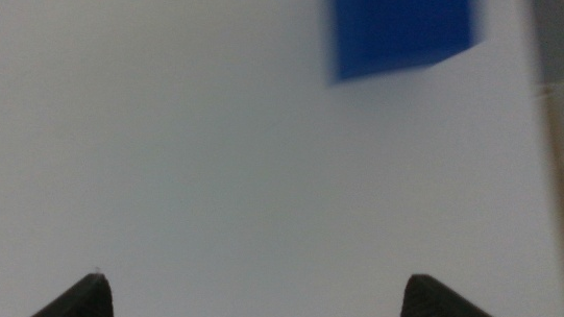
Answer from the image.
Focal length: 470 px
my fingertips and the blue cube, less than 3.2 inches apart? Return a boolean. false
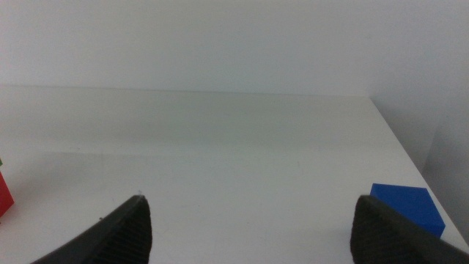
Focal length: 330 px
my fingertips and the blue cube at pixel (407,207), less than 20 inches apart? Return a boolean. true
